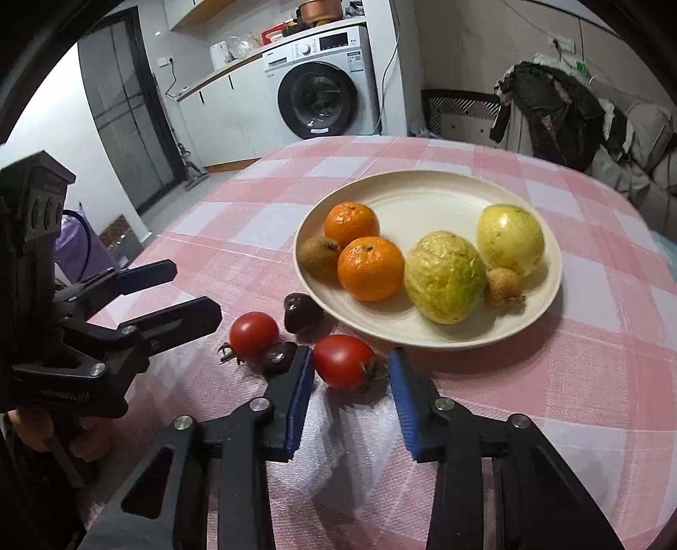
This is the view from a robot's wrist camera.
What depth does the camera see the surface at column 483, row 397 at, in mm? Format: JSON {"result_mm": 117}
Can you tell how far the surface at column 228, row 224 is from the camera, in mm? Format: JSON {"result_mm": 283}
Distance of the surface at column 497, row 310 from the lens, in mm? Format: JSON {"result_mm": 145}
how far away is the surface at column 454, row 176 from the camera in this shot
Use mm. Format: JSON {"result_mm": 227}
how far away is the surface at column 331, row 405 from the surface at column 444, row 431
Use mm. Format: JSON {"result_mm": 76}
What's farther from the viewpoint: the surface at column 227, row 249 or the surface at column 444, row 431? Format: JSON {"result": "surface at column 227, row 249"}
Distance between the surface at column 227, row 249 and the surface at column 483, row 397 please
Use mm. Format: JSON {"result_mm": 257}
